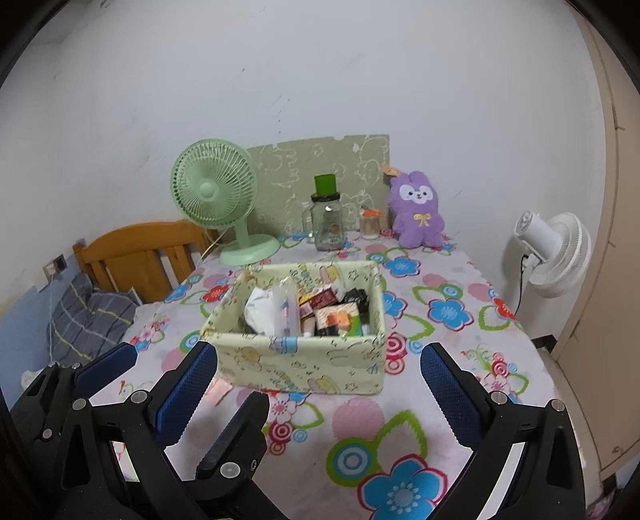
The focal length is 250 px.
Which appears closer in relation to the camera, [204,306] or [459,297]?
[459,297]

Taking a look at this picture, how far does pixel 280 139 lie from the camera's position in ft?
2.008

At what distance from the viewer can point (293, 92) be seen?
21.20 inches

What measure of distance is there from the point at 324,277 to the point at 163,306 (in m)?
0.382

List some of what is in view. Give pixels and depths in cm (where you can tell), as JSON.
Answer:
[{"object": "fluffy purple plush rabbit", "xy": [416, 208], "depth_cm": 55.7}, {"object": "mint-green fan", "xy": [216, 192], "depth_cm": 47.2}, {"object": "tablecloth", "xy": [440, 280], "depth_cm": 44.3}, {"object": "olive board", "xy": [320, 160], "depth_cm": 63.8}, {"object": "clear glass jar", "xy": [328, 224]}, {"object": "pale-green cartoon-print fabric box", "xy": [300, 360], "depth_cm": 23.4}]

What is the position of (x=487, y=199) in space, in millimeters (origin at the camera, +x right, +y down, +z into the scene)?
(542, -239, 625)

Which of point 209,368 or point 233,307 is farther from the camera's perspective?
point 233,307

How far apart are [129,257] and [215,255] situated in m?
0.507

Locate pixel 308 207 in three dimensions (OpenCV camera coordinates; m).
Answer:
(-0.029, -0.196, 0.710)

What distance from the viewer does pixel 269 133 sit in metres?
0.604

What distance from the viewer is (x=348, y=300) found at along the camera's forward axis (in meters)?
0.323

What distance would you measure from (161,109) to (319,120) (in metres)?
0.533

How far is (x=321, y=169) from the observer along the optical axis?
649 millimetres

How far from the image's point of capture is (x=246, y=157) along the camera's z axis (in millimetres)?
460

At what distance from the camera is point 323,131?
593 mm

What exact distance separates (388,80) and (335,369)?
697 mm

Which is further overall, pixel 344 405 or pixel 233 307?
pixel 233 307

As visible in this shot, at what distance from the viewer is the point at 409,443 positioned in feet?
0.644
